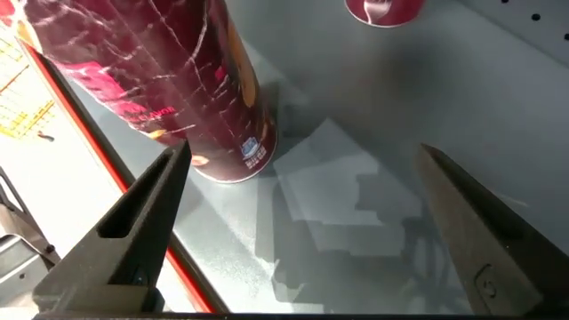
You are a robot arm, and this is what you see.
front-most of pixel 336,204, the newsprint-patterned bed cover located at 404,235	Not in this picture
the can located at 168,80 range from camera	9 centimeters
